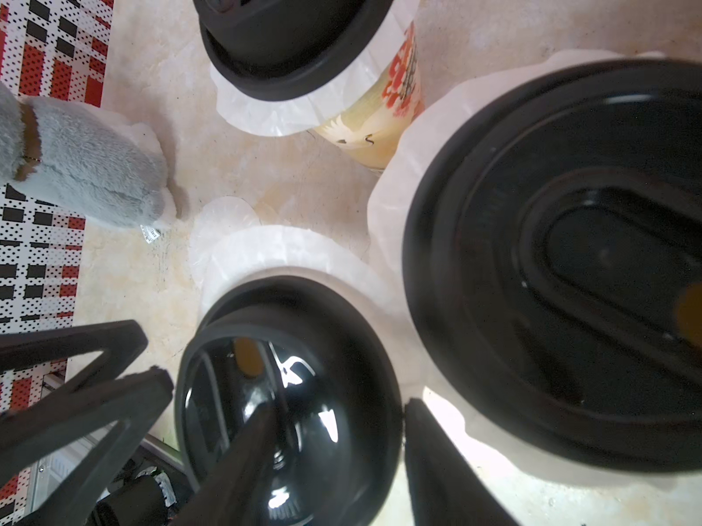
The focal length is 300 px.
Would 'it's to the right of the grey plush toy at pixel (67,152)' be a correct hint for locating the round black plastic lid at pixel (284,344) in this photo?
yes
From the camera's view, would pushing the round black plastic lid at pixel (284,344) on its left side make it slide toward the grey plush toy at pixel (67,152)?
no
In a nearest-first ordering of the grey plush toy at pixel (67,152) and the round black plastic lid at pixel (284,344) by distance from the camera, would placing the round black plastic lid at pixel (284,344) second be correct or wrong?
wrong
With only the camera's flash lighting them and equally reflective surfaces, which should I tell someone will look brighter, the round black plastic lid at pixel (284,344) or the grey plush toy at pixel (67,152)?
the round black plastic lid
